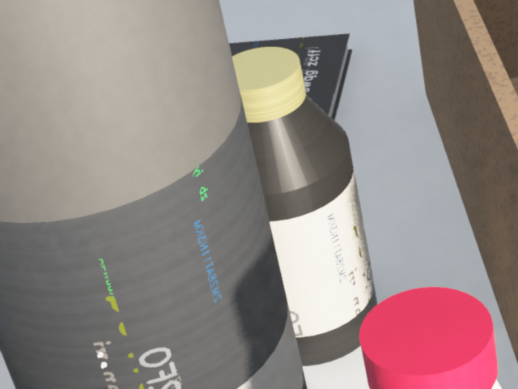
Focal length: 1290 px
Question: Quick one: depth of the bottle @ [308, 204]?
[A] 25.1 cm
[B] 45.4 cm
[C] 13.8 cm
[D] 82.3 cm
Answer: [B]

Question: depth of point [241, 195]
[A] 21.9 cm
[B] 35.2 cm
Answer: [B]

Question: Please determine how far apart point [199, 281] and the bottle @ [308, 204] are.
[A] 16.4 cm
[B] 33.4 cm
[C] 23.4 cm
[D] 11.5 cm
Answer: [D]

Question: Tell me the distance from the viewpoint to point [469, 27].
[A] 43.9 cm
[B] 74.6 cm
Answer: [A]

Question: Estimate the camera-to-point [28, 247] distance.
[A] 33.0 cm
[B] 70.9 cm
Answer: [A]

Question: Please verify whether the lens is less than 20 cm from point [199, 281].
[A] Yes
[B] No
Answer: [B]

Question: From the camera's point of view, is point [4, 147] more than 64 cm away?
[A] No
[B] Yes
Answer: [A]

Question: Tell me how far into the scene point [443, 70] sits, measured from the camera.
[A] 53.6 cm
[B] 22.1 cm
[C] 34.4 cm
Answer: [A]

